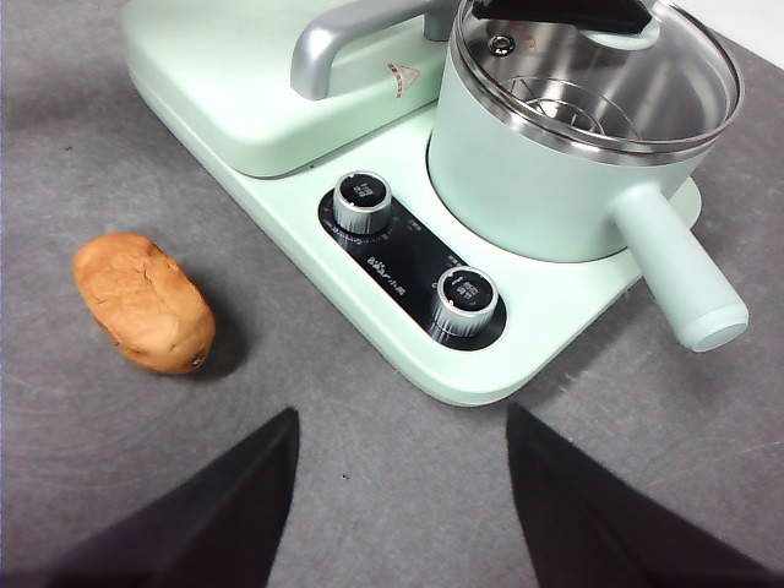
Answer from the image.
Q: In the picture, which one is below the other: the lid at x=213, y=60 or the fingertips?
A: The fingertips.
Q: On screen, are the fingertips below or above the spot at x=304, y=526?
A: Above.
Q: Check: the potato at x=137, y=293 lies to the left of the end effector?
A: Yes.
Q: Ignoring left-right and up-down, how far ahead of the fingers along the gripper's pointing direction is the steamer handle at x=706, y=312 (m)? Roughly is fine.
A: 0.12 metres.
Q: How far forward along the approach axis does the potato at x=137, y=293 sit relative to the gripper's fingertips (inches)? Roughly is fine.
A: 7 inches.
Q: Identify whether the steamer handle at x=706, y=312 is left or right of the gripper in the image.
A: Right.
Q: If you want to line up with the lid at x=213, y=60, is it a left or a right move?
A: Left.
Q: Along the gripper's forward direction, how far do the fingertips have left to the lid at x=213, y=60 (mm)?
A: 264 millimetres.
